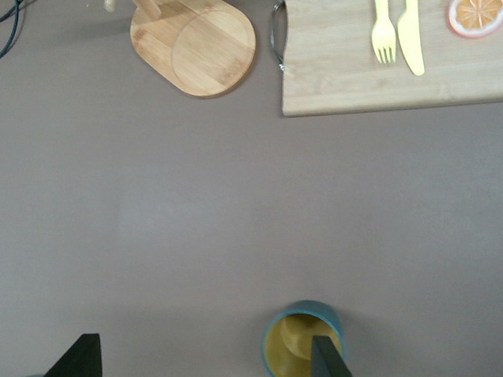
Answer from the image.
How far does the hand need to go straight ahead to be even with the cutting board at (334, 74)? Tell me briefly.
Around 30.4 centimeters to go.
How far the fingers are from the cup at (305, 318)? Tell me briefly.
Around 29.8 centimeters to the cup.
To get the tool pointing straight at the cutting board at (334, 74), which way do I go and by how much? Tell me briefly.
The offset is 14.3 centimeters right and 22.1 centimeters up.
